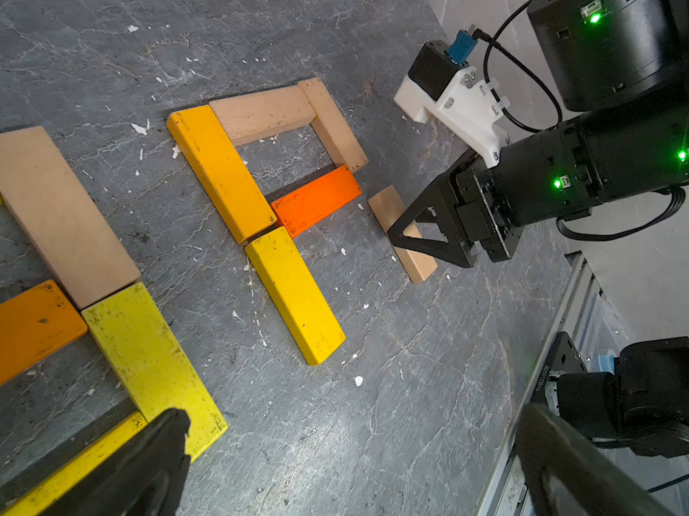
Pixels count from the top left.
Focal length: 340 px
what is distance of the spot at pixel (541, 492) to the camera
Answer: Around 86 mm
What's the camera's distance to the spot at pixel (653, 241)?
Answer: Around 535 mm
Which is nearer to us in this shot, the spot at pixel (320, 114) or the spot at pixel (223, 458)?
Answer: The spot at pixel (223, 458)
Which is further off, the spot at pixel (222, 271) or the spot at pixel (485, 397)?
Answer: The spot at pixel (485, 397)
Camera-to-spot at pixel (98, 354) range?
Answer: Around 181 mm
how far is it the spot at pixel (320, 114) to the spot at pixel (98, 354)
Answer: Around 230 mm
